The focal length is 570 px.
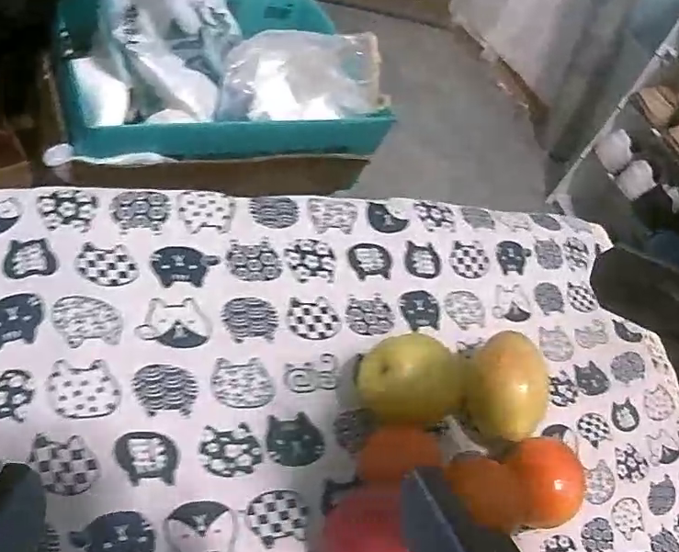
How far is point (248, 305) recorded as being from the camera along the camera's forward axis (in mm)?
386

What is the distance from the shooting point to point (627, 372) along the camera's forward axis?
0.508 meters

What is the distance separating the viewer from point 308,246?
432 millimetres

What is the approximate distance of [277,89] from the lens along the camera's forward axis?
1.915 feet

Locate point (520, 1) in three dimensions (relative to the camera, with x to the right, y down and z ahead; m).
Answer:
(0.645, -0.911, 1.672)

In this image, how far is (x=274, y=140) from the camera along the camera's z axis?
563mm

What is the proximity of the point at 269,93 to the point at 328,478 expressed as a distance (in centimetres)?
40.6

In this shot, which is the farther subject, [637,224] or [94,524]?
[637,224]

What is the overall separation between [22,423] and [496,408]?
306mm

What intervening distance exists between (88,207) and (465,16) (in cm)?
186.0

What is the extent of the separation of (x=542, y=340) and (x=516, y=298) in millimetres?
45

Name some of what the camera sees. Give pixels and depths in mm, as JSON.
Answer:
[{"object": "cat-print tablecloth", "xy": [223, 271], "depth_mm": 389}]

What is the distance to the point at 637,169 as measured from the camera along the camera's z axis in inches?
45.67

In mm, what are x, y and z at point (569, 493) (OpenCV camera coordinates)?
(165, 143, 346)

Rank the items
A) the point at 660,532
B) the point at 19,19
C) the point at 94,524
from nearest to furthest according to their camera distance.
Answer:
the point at 94,524, the point at 660,532, the point at 19,19

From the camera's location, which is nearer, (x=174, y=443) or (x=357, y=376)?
(x=174, y=443)

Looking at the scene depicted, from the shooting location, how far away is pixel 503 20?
5.740ft

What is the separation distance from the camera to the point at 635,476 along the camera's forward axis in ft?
1.444
